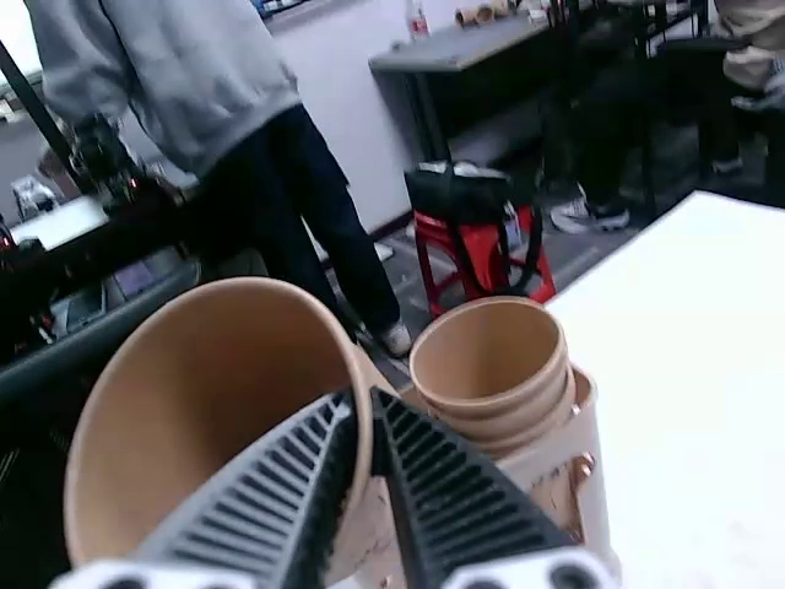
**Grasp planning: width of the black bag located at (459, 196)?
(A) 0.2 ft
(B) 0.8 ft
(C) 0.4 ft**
(B)

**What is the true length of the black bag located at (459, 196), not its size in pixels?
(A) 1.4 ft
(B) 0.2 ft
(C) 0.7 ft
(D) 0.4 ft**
(A)

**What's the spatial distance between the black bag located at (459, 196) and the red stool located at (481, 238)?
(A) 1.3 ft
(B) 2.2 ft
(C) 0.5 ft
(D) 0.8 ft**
(C)

